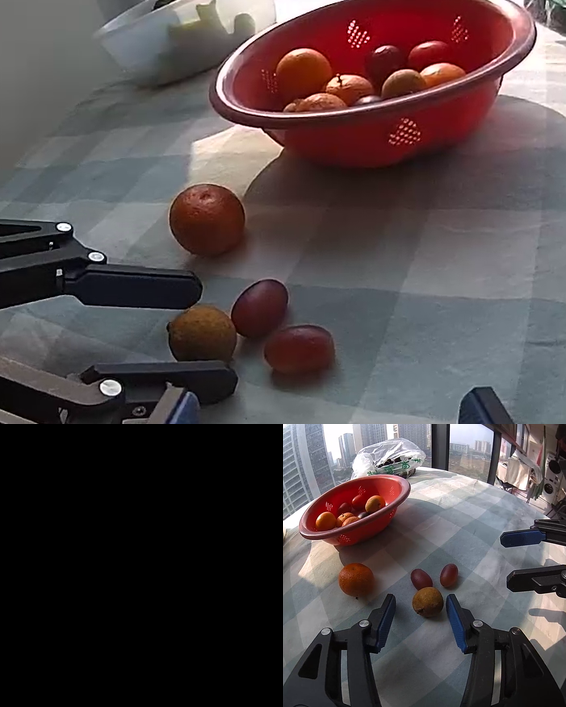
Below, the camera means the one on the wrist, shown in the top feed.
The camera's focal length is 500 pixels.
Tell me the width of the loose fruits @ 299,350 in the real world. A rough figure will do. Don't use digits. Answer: Two centimetres
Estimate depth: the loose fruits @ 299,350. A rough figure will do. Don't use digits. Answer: Seventeen centimetres
